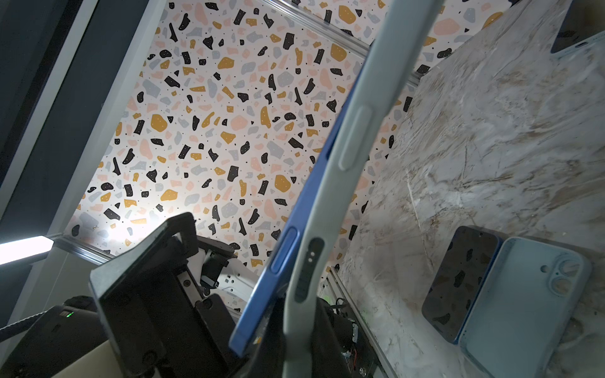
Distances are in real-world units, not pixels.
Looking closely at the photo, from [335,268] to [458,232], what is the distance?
523 mm

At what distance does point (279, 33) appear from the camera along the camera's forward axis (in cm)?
78.5

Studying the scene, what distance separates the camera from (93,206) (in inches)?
30.13

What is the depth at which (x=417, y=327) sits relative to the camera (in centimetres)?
33.9

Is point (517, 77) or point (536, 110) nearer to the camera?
point (536, 110)

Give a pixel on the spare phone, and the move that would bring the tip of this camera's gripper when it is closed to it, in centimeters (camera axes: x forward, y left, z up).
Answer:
(458, 281), offset (20.5, -22.8, -7.5)

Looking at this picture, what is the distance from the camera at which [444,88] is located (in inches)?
22.35

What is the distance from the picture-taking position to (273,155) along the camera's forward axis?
0.80 metres

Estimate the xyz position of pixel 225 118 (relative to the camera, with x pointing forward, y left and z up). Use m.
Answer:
(0.792, 0.270, 0.238)

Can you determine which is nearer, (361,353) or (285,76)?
(361,353)

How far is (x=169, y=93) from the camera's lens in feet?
2.58

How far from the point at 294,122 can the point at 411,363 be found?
700mm

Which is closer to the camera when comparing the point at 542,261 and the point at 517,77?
the point at 542,261

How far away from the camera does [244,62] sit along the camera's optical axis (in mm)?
789

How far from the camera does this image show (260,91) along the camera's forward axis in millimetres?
793

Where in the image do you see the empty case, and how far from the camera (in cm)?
(523,300), 22.5 cm

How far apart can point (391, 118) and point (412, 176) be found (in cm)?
35.0

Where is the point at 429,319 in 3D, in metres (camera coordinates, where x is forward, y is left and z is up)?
(0.316, -0.197, -0.186)

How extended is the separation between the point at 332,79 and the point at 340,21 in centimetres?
17.0
